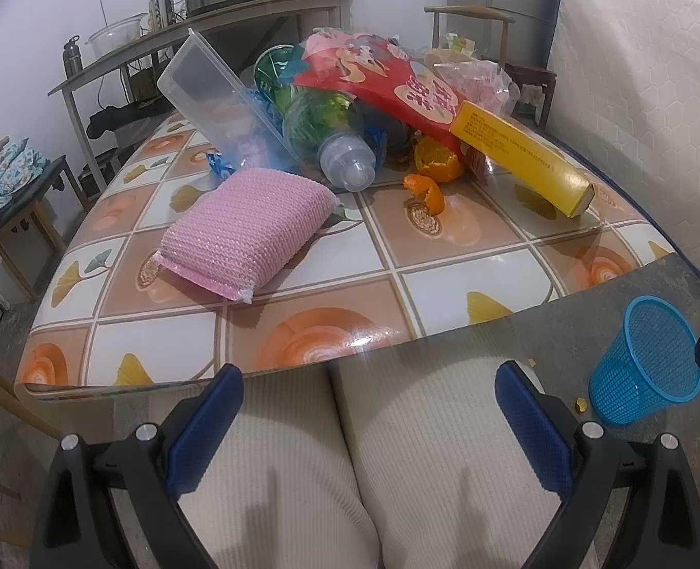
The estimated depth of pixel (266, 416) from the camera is 17 cm.
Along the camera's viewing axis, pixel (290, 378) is 19 cm out.
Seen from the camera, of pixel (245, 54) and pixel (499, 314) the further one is pixel (245, 54).
